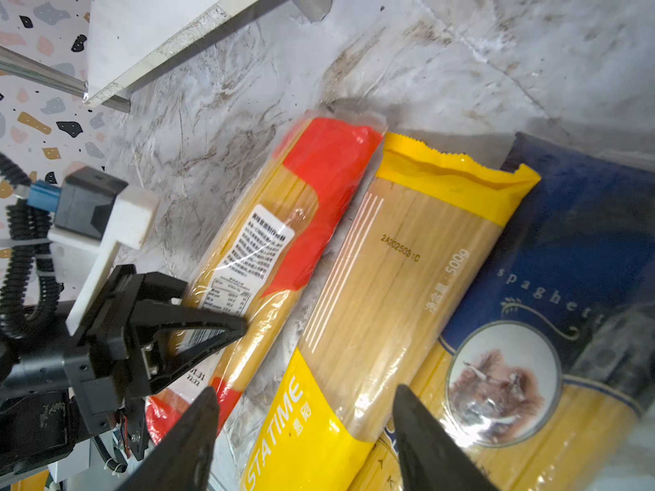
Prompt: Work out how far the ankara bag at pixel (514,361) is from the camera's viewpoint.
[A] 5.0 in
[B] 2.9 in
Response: A

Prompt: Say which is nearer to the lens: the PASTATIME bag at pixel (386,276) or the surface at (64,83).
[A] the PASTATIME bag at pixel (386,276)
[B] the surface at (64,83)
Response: A

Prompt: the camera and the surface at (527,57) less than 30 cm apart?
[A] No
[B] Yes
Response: B

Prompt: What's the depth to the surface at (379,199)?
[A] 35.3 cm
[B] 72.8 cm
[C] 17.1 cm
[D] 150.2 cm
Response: C

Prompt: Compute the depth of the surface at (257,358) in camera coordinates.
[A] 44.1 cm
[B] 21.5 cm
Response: B

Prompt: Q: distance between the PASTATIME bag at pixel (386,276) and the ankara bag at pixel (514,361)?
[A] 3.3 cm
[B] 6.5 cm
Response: B

